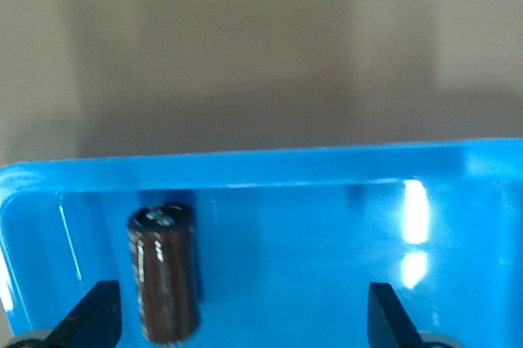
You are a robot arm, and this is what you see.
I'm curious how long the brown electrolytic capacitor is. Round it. That's around 7cm.
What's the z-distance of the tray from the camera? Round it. Depth: 19cm.
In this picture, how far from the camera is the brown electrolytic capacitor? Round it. 18cm.
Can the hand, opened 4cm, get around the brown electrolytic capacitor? yes
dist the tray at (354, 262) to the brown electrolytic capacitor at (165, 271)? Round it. They're about 9cm apart.
